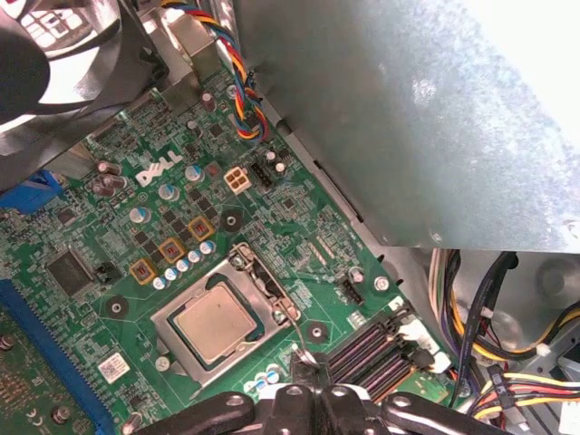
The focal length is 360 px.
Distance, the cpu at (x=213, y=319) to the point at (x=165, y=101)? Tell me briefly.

0.113 m or so.

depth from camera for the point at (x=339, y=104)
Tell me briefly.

The camera is 0.128 m from the point at (x=339, y=104).

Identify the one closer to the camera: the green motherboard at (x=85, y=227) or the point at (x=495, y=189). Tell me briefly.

the point at (x=495, y=189)

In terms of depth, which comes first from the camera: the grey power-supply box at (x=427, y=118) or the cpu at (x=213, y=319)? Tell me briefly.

It's the grey power-supply box.

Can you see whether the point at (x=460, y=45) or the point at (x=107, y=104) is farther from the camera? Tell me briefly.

The point at (x=107, y=104), by depth.

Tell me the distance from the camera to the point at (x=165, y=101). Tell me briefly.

Somewhere near 0.179 m.

